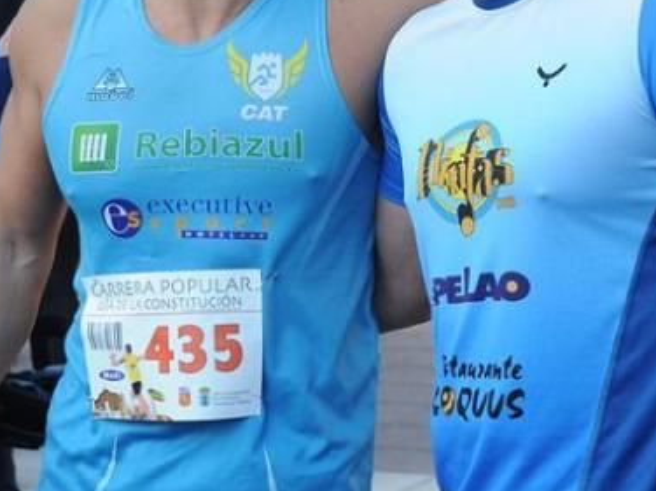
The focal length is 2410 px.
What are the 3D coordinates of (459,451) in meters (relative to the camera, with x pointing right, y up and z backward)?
(0.15, -0.24, -2.80)

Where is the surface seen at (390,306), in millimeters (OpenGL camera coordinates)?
(89, -87, -3417)

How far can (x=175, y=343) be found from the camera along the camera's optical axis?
327cm

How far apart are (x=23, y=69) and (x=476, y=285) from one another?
1.00 m

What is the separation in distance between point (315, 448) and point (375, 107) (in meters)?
0.47

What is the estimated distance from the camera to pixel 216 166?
3283mm

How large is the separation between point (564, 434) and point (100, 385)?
895 mm

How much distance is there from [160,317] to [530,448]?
0.75 metres

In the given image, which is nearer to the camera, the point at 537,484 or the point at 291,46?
the point at 537,484

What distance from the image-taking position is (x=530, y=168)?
270 cm

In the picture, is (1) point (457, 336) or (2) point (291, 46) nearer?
(1) point (457, 336)

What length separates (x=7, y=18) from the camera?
14.9 ft

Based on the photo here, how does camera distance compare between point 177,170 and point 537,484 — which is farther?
point 177,170

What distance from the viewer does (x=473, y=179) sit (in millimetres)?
2778

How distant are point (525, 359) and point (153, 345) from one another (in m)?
0.74

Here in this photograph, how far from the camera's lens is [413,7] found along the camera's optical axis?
3.32m

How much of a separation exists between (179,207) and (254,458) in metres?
0.36

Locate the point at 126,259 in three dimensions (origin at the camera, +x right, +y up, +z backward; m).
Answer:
(-0.28, -0.02, -3.36)

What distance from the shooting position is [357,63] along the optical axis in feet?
10.9

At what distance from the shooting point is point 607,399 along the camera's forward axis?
8.73ft

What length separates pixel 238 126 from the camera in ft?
10.7
